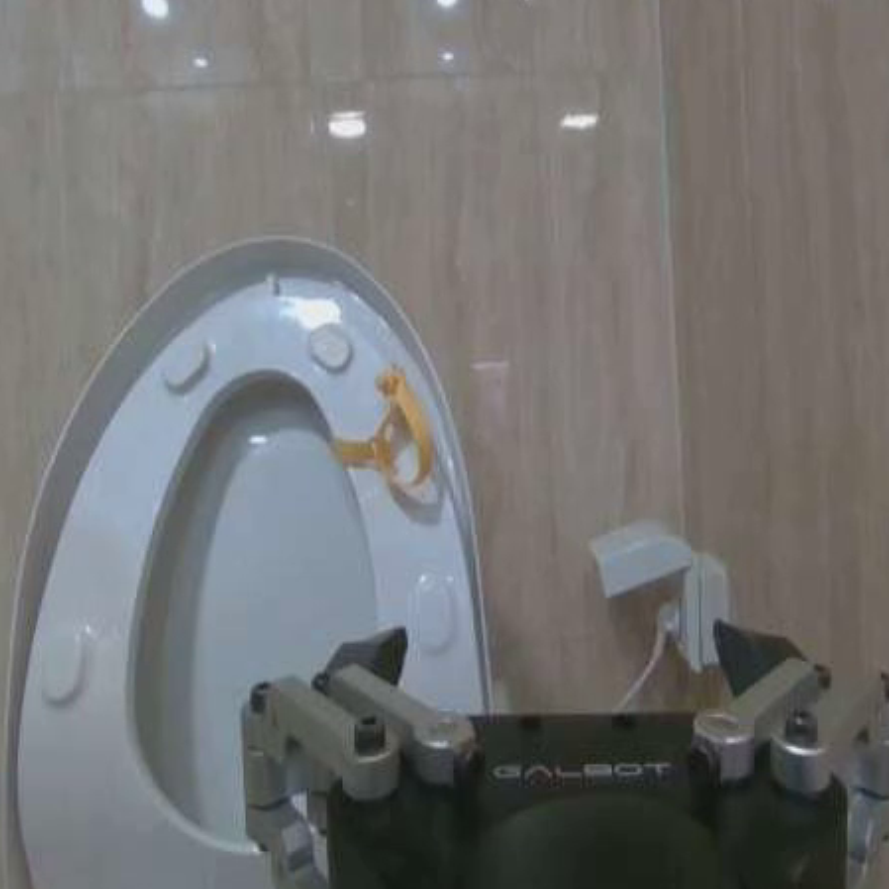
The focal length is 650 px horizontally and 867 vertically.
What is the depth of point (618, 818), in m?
0.115
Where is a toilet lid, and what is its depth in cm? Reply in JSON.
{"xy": [222, 537], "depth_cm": 58.3}
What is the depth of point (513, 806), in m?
0.125
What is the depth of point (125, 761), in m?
0.501
